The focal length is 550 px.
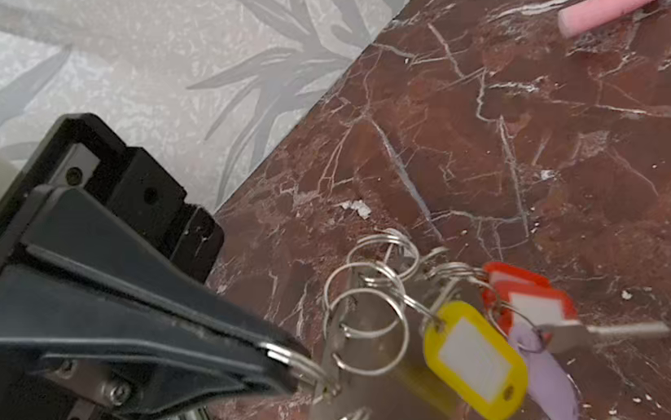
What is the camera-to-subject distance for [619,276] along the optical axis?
1.213 ft

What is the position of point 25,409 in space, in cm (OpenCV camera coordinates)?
(-8.9, 5.4, 15.7)

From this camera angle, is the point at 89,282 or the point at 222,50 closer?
the point at 89,282

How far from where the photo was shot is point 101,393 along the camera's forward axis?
0.535 ft

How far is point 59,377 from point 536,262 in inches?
13.53

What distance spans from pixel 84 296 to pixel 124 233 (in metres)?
0.018

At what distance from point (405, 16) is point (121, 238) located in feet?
2.205

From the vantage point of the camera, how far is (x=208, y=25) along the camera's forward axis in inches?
28.91

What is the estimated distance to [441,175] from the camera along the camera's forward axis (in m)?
0.526

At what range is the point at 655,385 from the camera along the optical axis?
0.320 m

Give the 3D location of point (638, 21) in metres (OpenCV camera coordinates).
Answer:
(0.270, -0.157, 0.496)

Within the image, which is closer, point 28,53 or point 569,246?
point 569,246

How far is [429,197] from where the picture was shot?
0.517 meters

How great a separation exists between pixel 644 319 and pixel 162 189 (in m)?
0.302

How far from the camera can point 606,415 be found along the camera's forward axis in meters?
0.326

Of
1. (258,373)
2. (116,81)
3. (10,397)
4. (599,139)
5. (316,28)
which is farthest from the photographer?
(316,28)

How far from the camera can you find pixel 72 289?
0.451 ft

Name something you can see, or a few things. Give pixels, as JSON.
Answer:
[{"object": "keys", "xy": [476, 363]}]
